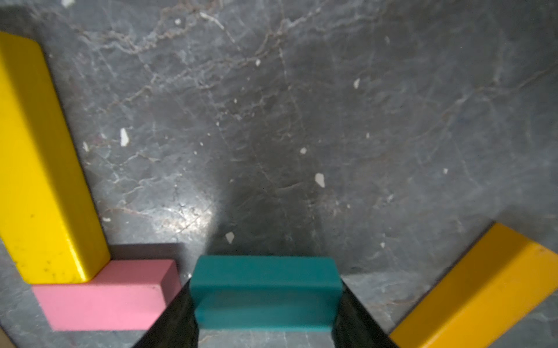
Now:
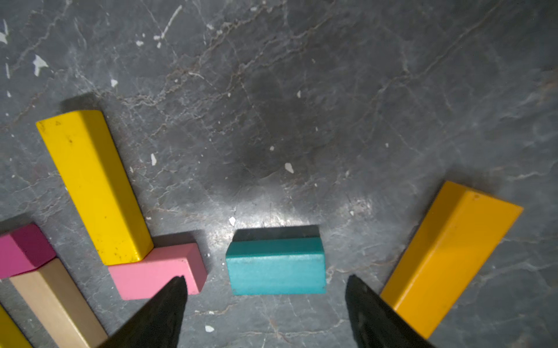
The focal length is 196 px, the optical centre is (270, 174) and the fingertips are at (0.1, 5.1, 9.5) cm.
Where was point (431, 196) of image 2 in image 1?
[475, 237]
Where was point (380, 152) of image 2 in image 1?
[435, 178]
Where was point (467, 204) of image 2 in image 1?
[528, 258]
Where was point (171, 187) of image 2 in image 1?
[147, 181]
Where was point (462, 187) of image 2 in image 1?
[515, 233]
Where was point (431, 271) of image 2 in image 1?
[463, 324]
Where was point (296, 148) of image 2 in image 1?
[335, 156]
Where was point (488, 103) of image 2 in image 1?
out of view
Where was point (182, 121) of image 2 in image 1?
[178, 88]
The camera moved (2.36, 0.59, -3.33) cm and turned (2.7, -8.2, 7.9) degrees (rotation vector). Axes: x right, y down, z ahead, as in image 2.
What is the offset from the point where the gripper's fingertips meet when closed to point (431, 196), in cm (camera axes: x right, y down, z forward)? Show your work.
Match in image 1: (475, 237)
Lens distortion: small
Without the rotation = (475, 237) rotated by (-2.7, 8.2, -7.9) degrees = (558, 223)
Disparity in x = 558 - 431 = 127 px
Pixels from centre = 558 - 270 = 288 px
Depth = (focal length * move right - pixels from centre * move ahead) / disparity = (196 * 2.36 - 288 * (-3.33)) / 127 = (462.56 - (-959.04)) / 127 = 1421.6 / 127 = 11.2 cm
Right of the camera = (x - centre x) * depth / focal length = (431 - 270) * 11.2 / 196 = 9.2 cm
Down from the camera = (y - centre y) * depth / focal length = (196 - 174) * 11.2 / 196 = 1.3 cm
From the fingertips = (right, down, depth) - fingertips = (9.2, 1.3, 11.2) - (0.1, 5.1, 9.5) = (9.1, -3.8, 1.7) cm
Would the fingertips close on that exact spot? no
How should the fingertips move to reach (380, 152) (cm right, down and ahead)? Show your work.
Match in image 1: (435, 178)
Lens distortion: small
Without the rotation = (435, 178) rotated by (-2.7, 8.2, -7.9) degrees = (489, 160)
Disparity in x = 489 - 380 = 109 px
Pixels from centre = 489 - 270 = 219 px
Depth = (focal length * move right - pixels from centre * move ahead) / disparity = (196 * 2.36 - 219 * (-3.33)) / 109 = (462.56 - (-729.27)) / 109 = 1191.83 / 109 = 10.9 cm
Right of the camera = (x - centre x) * depth / focal length = (380 - 270) * 10.9 / 196 = 6.1 cm
Down from the camera = (y - centre y) * depth / focal length = (152 - 174) * 10.9 / 196 = -1.2 cm
From the fingertips = (right, down, depth) - fingertips = (6.1, -1.2, 10.9) - (0.1, 5.1, 9.5) = (6.0, -6.3, 1.4) cm
Would the fingertips close on that exact spot? no
